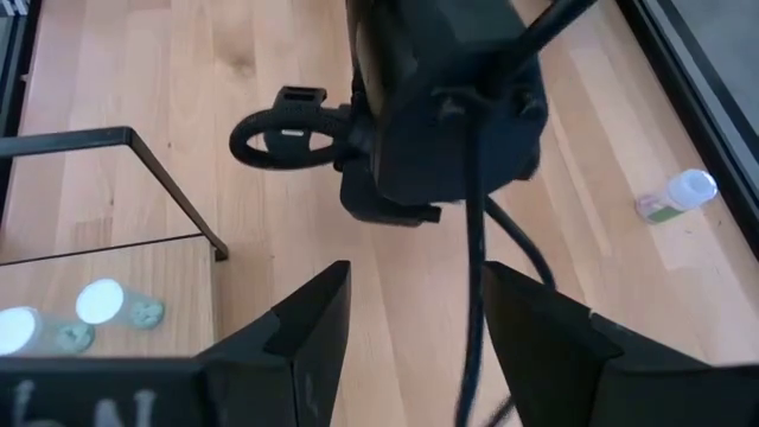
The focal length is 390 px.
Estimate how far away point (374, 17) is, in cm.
14.1
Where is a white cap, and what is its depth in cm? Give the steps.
Pixel: (101, 295)
Opposite edges: (88, 284), (111, 318)
Span in the image = sqrt((111 - 88)**2 + (318 - 284)**2) = 41 px
Actual span ~ 2.5 cm
Distance from the camera = focal length * actual span / span in the image = 390 * 2.5 / 41 = 23.8 cm
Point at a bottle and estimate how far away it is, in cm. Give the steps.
Pixel: (689, 191)
Opposite edges: (669, 183), (684, 210)
Span in the image = sqrt((684 - 669)**2 + (210 - 183)**2) = 31 px
Actual span ~ 2.8 cm
Distance from the camera = focal length * actual span / span in the image = 390 * 2.8 / 31 = 35.2 cm
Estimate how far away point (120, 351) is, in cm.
27.4
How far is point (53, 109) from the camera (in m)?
0.40
